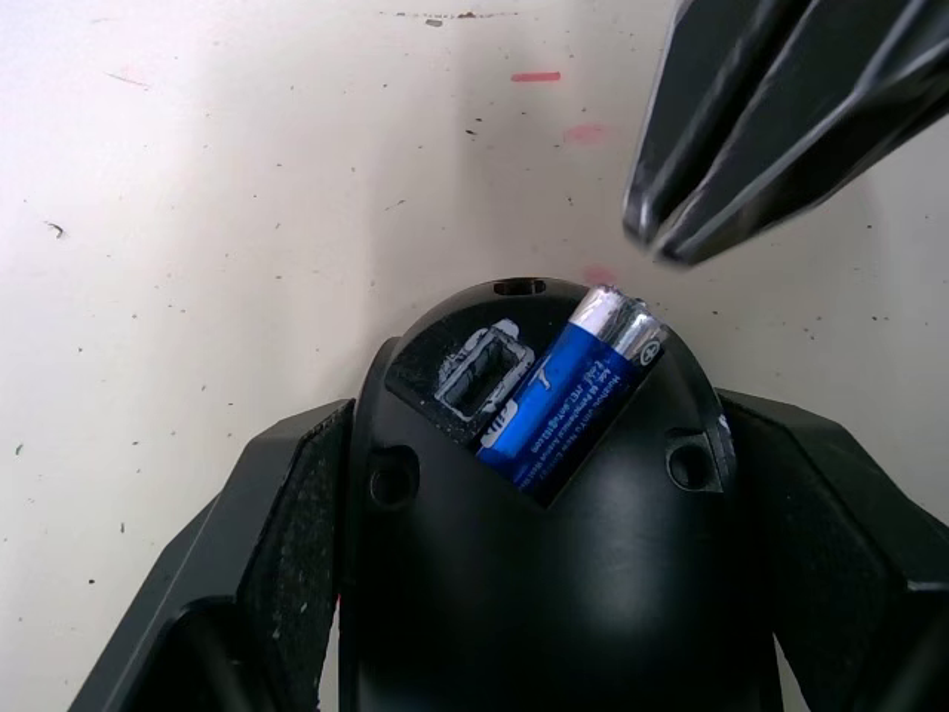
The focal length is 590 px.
[request] Tell me how wide the blue battery seen at <571, 401> is. Report lengths in mm.
[reply] about 12 millimeters
[request] How big is the blue battery seen at <571, 401> along its longest side? Report lengths in mm.
[reply] about 31 millimeters
[request] Camera-to-blue battery seen at <571, 401> range? Report lengths in mm.
[reply] about 81 millimeters
